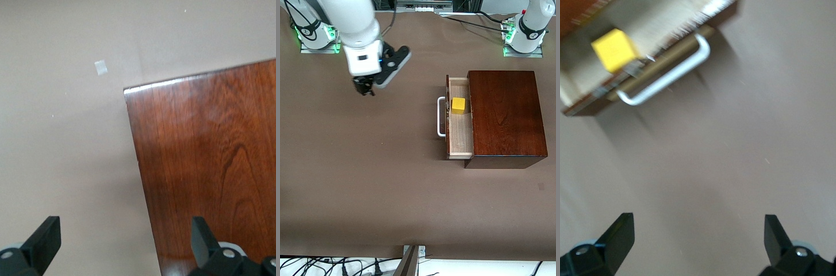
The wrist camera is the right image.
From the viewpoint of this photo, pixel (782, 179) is 0.501m away.
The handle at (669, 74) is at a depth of 0.371m.
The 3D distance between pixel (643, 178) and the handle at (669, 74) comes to 0.280m.
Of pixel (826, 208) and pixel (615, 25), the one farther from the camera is pixel (826, 208).
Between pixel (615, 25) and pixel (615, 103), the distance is 0.187m.
